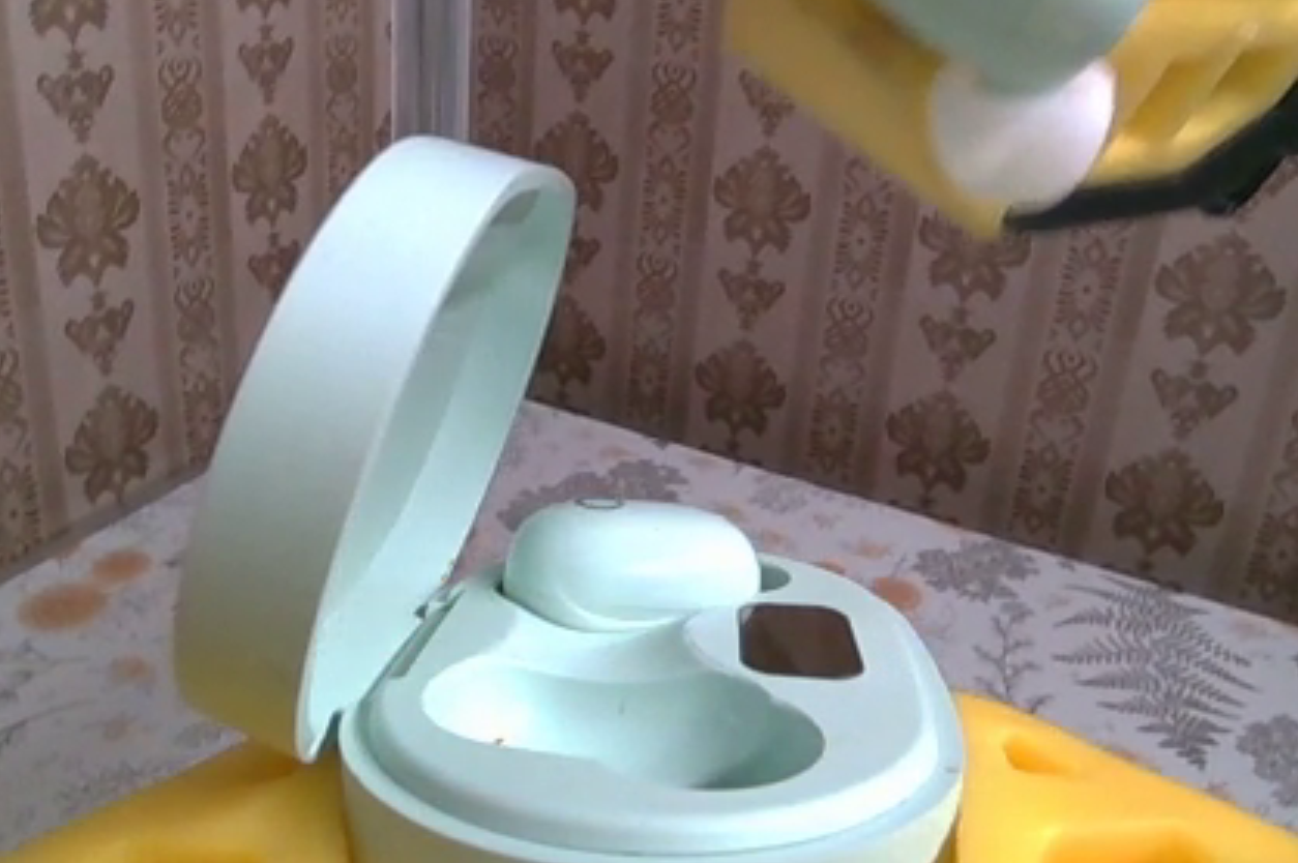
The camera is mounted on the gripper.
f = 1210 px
- So which is further, the charging case or the white earbud @ (597, 563)?
- The white earbud.
- Estimate how far from the lens the case lid is.
- 61 mm.
- Can u tell how long the white earbud @ (597, 563) is
- 19 mm.
